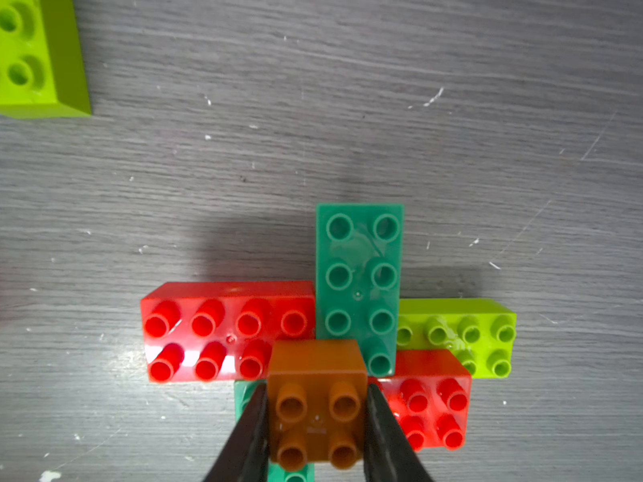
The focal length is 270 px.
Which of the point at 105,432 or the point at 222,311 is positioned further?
the point at 105,432

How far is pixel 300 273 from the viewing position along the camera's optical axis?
13.9 centimetres

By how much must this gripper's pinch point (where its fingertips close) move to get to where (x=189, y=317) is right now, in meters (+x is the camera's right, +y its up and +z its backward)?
(-0.053, 0.023, -0.013)

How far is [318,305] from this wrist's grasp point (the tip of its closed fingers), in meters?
0.030

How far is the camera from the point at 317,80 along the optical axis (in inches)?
4.98

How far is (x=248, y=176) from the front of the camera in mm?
130

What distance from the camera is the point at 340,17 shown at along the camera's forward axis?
0.406 ft

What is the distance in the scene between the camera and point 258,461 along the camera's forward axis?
6.7 centimetres

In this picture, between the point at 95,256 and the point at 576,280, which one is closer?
the point at 95,256

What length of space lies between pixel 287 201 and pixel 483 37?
0.119 m

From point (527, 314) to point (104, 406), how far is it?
9.23 inches

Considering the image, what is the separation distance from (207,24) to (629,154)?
0.219m

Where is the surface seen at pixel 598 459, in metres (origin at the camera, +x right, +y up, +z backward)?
(0.175, -0.128, -0.170)

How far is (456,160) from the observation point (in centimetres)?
13.7

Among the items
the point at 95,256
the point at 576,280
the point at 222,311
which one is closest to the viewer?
the point at 222,311

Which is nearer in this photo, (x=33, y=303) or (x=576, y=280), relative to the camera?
(x=33, y=303)

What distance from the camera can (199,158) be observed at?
0.127 metres

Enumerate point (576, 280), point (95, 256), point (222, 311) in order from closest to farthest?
1. point (222, 311)
2. point (95, 256)
3. point (576, 280)

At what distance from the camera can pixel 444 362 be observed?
115 millimetres

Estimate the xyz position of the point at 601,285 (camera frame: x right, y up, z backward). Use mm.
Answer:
(158, -24, -153)

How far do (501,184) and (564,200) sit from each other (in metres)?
0.037

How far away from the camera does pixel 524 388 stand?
15.9cm

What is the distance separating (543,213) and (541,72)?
6.6 centimetres

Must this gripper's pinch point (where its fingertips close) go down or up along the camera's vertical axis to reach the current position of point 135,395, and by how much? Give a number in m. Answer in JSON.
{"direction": "down", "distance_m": 0.025}

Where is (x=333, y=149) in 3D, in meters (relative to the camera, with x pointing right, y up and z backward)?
(0.006, 0.041, -0.131)

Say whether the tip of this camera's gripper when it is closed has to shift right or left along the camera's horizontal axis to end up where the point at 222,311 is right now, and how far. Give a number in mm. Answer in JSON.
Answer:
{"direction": "left", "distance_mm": 40}

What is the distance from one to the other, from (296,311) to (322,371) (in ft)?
0.085
